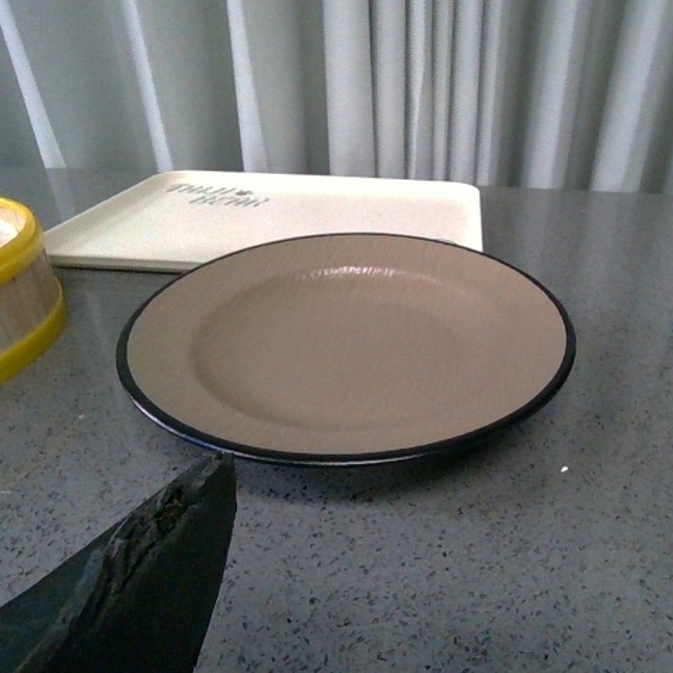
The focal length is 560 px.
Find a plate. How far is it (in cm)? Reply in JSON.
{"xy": [338, 349], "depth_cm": 31.0}
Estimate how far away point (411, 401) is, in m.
0.268
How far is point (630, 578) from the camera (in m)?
0.210
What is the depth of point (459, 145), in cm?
67.3
